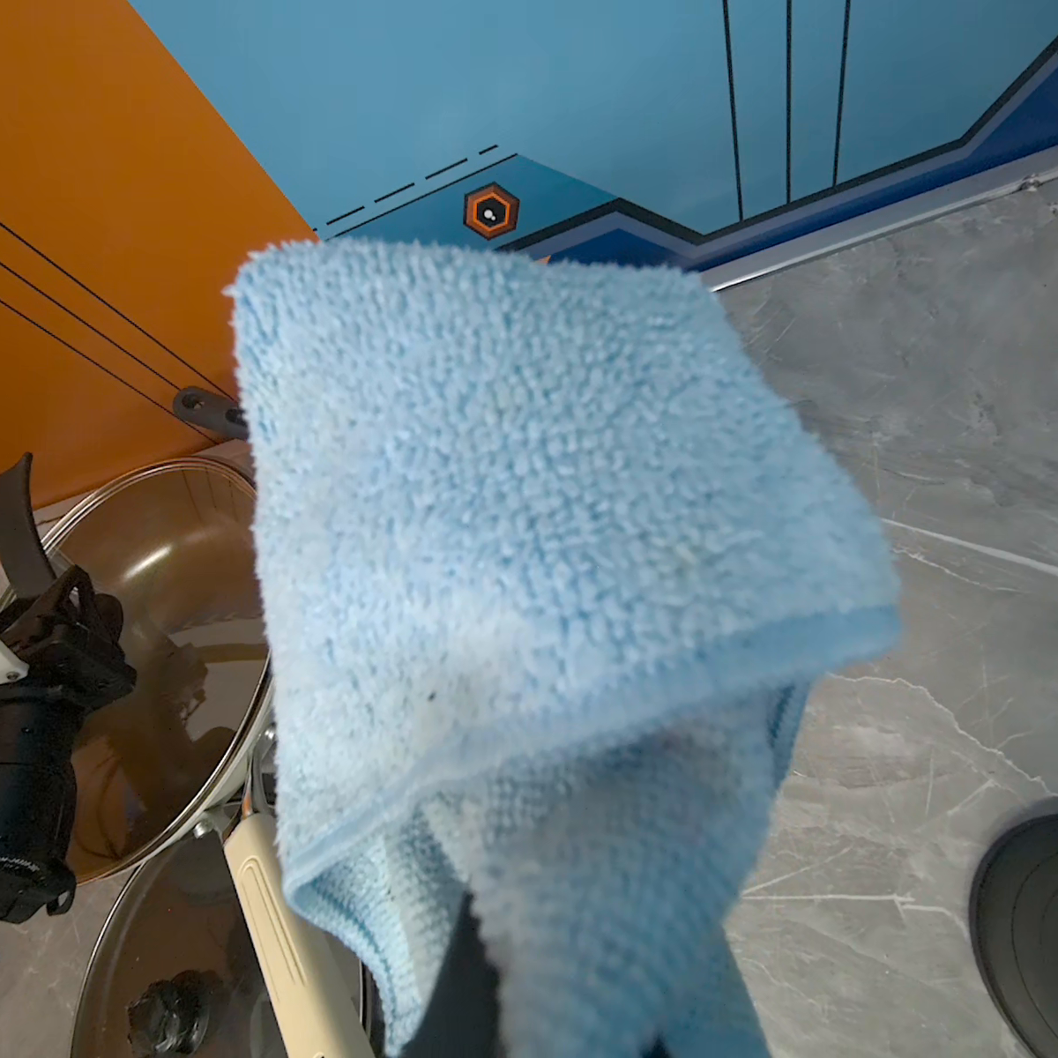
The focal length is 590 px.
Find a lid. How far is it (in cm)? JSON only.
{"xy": [158, 534], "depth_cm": 55.4}
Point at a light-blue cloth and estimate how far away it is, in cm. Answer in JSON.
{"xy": [575, 556], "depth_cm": 6.0}
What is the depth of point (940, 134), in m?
0.449
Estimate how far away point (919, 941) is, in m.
0.307
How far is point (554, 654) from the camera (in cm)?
5.9
